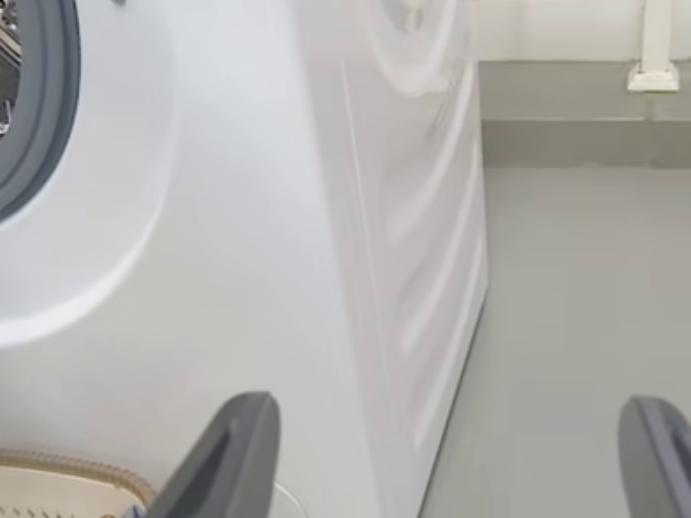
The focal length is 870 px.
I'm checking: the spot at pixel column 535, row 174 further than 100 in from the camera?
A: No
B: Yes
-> A
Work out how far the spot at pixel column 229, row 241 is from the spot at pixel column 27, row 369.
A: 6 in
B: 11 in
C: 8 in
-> C
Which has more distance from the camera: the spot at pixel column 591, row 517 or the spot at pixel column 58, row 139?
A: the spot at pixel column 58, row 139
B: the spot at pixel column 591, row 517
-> B
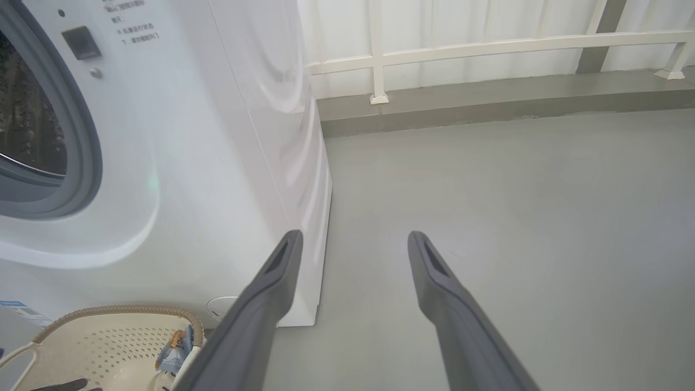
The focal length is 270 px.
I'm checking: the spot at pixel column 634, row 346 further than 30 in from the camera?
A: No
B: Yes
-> A
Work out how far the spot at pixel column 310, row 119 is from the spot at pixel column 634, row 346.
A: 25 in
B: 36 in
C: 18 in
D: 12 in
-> A
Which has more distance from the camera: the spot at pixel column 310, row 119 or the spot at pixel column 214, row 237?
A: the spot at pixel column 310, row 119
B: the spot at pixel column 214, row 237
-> A
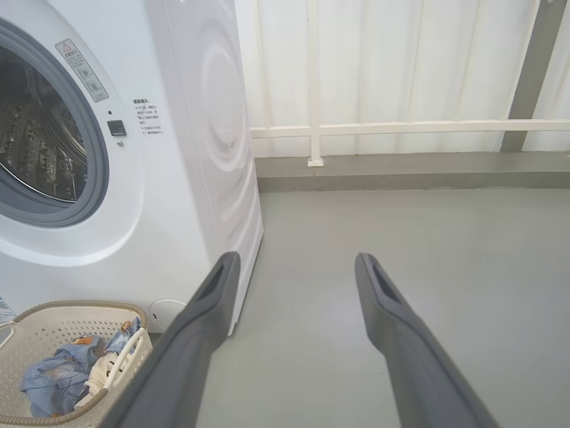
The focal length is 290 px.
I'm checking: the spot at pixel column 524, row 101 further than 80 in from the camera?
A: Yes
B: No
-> B
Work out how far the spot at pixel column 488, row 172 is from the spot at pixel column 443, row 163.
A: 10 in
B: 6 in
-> B
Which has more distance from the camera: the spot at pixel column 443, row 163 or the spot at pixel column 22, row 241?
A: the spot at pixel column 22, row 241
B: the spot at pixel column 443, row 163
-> B
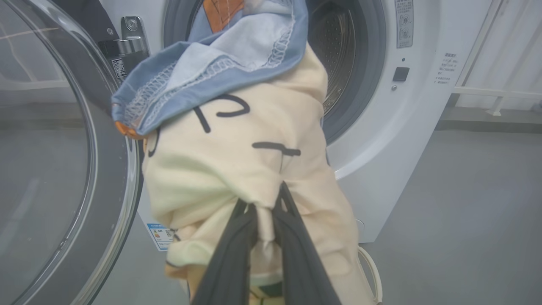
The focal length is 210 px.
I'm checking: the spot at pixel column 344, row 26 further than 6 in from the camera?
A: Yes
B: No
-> A
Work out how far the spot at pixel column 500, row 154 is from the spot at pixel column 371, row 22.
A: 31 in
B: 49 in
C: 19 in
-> B
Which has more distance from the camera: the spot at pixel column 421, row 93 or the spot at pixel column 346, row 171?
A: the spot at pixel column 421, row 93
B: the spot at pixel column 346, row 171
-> B
